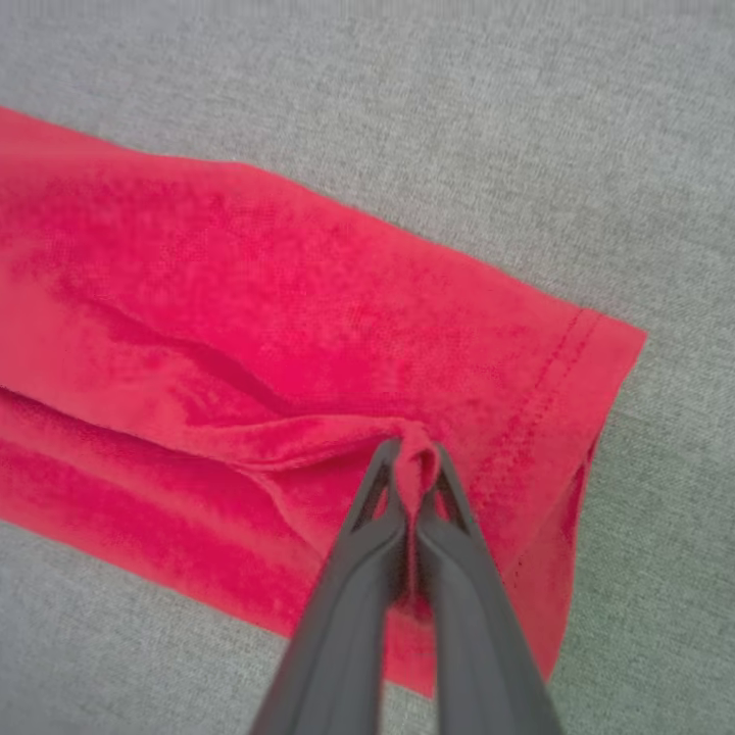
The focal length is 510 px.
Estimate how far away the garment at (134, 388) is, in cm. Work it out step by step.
Real size ≈ 12.2 cm
Edge pixels: (72, 544), (224, 163)
Size in pixels = √((224 − 72)² + (544 − 163)²) = 410 px
Depth = focal length × real size / size in pixels = 510 × 12.2 / 410 = 15.2 cm
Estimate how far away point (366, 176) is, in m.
0.159
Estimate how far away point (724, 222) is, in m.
0.147
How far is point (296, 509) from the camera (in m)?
0.136
